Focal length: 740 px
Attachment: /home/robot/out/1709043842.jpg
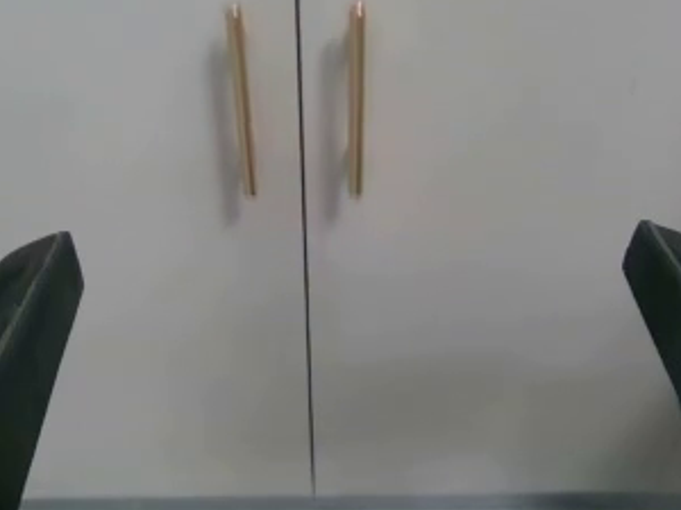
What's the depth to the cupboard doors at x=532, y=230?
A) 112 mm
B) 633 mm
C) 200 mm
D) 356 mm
B) 633 mm

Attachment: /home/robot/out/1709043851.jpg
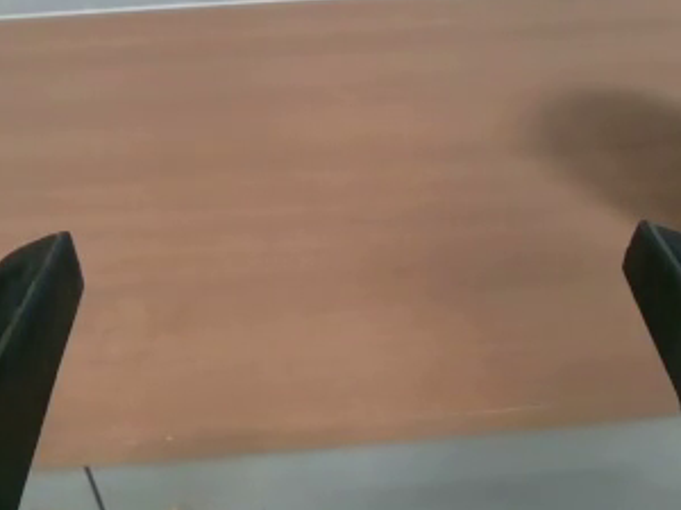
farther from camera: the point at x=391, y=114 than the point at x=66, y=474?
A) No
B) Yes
B) Yes

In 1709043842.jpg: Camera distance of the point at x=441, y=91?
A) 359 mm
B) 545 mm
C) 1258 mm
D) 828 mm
B) 545 mm

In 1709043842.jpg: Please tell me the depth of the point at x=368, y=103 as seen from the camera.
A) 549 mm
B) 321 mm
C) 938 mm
A) 549 mm

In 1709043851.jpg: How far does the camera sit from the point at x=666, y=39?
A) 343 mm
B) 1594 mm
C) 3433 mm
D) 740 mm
D) 740 mm

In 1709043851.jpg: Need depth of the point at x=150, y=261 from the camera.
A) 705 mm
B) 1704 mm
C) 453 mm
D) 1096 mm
C) 453 mm

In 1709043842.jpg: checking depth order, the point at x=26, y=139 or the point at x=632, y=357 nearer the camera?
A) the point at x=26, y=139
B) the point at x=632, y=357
A) the point at x=26, y=139

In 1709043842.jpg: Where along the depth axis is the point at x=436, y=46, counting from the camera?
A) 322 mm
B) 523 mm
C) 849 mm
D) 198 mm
B) 523 mm

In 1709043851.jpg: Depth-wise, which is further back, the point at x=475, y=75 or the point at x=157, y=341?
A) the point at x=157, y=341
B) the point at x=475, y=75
B) the point at x=475, y=75

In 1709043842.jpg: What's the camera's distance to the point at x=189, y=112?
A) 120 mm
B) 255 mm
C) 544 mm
C) 544 mm

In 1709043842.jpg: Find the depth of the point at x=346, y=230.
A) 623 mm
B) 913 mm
A) 623 mm

